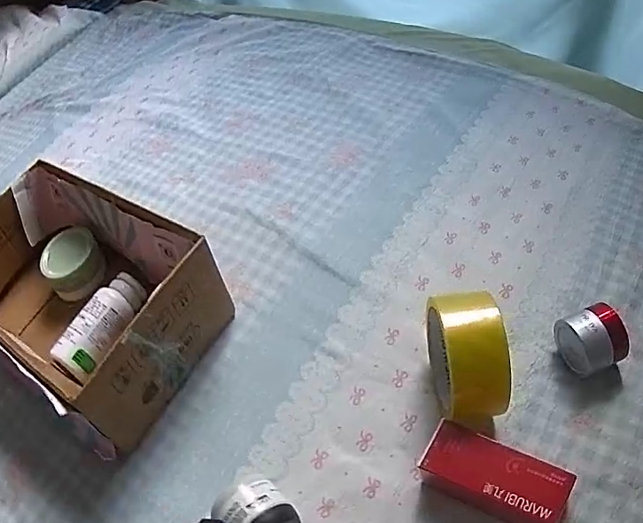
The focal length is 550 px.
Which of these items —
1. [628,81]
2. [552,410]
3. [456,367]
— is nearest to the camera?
[456,367]

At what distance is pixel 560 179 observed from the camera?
54.8 centimetres

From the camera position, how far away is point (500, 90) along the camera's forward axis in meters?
0.669

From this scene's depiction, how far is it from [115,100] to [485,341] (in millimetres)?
739

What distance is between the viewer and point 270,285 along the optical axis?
20.26 inches

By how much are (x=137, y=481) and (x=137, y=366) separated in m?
0.097

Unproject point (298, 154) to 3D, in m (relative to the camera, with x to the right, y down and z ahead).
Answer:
(-0.031, -0.125, 0.634)

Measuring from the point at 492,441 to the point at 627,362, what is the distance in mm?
155

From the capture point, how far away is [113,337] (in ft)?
1.582

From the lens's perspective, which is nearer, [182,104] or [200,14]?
[182,104]

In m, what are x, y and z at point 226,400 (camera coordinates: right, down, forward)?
(-0.083, 0.112, 0.445)

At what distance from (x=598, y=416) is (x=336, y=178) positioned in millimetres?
365

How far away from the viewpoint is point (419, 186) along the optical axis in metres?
0.567

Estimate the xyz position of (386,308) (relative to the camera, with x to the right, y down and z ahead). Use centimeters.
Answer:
(5.7, 4.1, 47.3)

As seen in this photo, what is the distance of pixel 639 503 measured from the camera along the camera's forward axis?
0.315 meters

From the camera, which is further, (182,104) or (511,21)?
(511,21)

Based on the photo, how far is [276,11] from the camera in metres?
0.929

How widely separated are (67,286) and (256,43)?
517mm

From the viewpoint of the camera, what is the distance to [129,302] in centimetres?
50.0

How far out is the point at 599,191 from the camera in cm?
52.9

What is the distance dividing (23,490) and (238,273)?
0.963 ft

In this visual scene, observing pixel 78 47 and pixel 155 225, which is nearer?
pixel 155 225

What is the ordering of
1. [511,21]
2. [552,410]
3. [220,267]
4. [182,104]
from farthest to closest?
1. [511,21]
2. [182,104]
3. [220,267]
4. [552,410]
